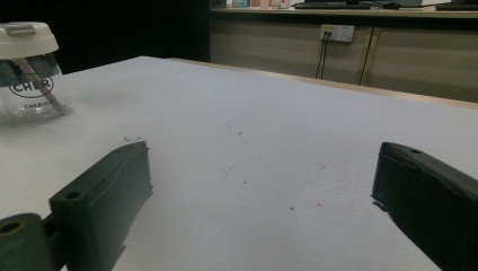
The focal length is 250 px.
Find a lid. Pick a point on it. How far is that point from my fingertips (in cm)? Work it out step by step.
Where the fingertips would meet: pixel (258, 149), depth ≈ 11.2 cm
Lid: pixel (27, 37), depth ≈ 28.1 cm
Ahead = object depth - fingertip depth = 28.1 - 11.2 = 16.9 cm
Right of the fingertips ≈ -25.2 cm
Down from the fingertips ≈ -11.9 cm
Straight-line distance = √(ahead² + right² + down²) = √(16.9² + (-25.2)² + (-11.9)²) = 32.6 cm
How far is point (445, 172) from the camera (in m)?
0.066
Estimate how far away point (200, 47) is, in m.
1.376
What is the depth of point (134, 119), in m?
0.328
